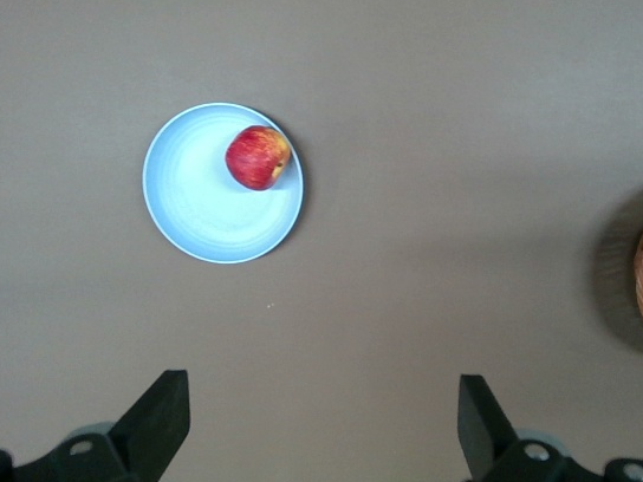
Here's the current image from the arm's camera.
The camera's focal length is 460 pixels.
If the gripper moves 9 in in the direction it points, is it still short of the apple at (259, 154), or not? Yes
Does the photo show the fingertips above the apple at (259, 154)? No.
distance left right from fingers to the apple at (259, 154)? Looks like 3.8 in to the left.
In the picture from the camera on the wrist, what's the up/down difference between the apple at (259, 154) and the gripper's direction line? A correction of 4.4 in up.
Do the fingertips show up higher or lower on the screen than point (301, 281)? In the photo, the fingertips appear lower than point (301, 281).
